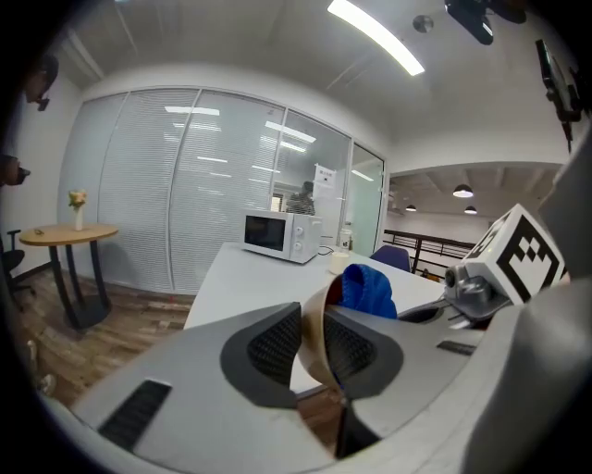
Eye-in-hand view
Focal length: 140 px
Please report the distance between the lens and the surface at (382, 179). No need to be exact.
~8 ft
Tell me how far into the scene the surface at (261, 202) sits, measured from the camera. No need to be exact.
~5 ft
Of the surface at (381, 148) and the thin-walled tan bowl at pixel (310, 314), which one is farther from the camera?
The surface at (381, 148)
Which is the far one, the surface at (393, 173) or the surface at (291, 234)?
The surface at (393, 173)
So how far away from us is the surface at (372, 170) in this picture? No need to be exact.
~8 ft
Is it more than 3 ft from the camera to the surface at (251, 277)? Reply YES or NO.
NO
